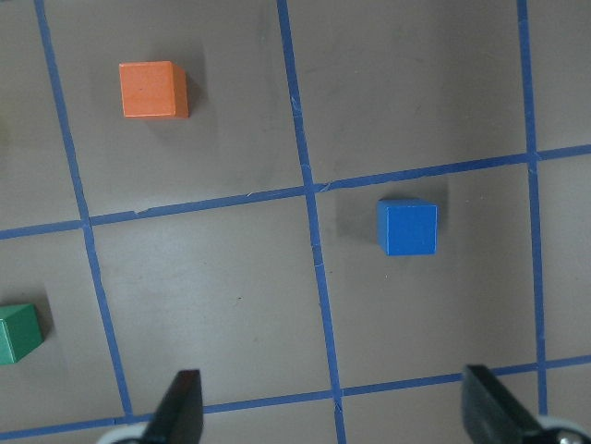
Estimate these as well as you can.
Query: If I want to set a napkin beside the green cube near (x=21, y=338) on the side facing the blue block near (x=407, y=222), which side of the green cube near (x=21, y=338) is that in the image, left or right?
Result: Right.
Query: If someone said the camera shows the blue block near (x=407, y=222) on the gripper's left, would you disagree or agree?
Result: Disagree.
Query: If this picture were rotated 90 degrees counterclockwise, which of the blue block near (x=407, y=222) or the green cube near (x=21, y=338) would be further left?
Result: The blue block.
